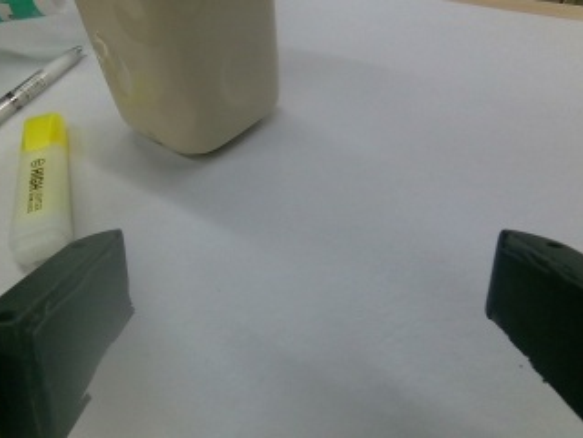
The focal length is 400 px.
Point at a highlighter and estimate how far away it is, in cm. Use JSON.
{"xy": [42, 221], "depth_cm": 17.6}
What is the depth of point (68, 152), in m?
0.24
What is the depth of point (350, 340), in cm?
14.1
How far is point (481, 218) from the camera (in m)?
0.18
